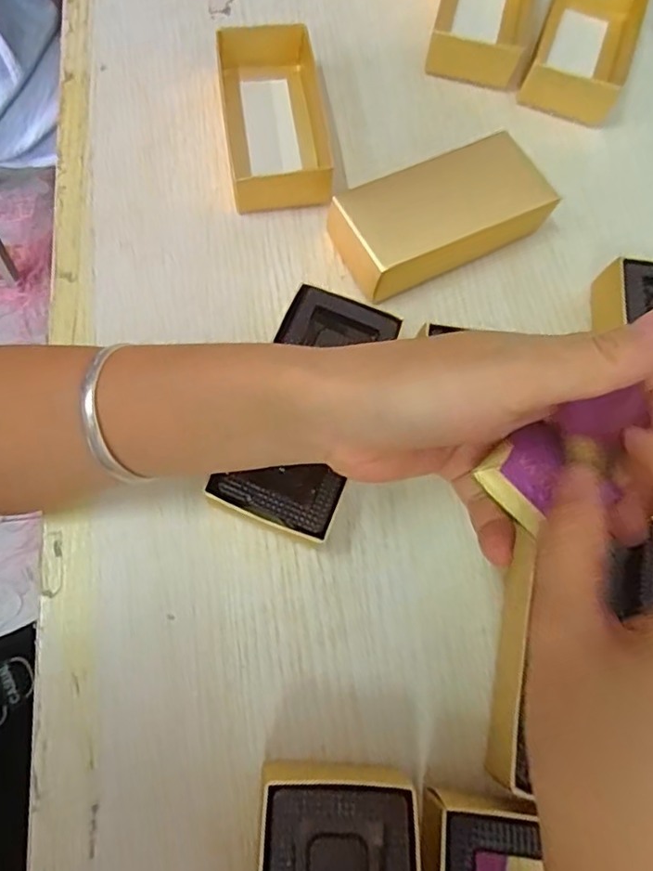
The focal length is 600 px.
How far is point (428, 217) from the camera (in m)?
0.316
